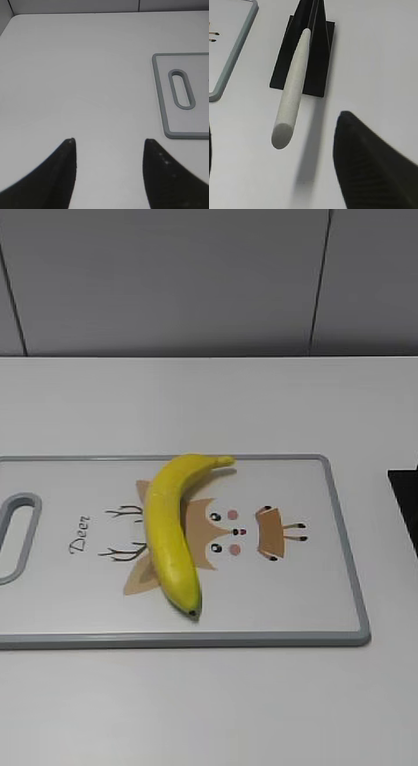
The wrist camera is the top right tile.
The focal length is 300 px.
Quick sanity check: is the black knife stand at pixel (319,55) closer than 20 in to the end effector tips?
Yes.
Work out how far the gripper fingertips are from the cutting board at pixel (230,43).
Around 13.9 in.
